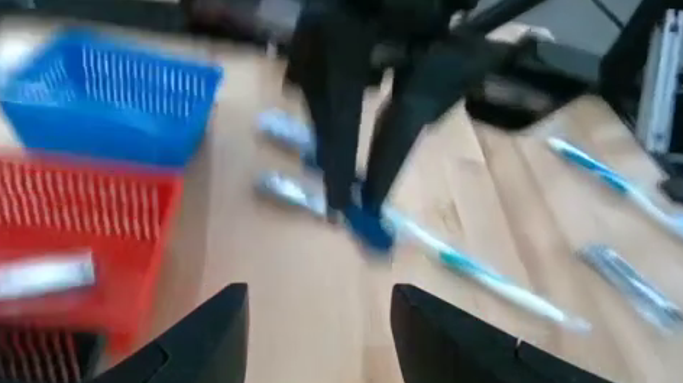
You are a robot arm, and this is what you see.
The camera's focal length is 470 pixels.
Where should a robot be, left or right of the blue basket at [94, 78], to pull it away from the side edge of the picture it's nearest? Answer in JSON.
Answer: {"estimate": "right"}
Suppose the lens faces north horizontally: is the blue basket at [94, 78] more to the east or west of the image centre? Answer in JSON.
Answer: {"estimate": "west"}
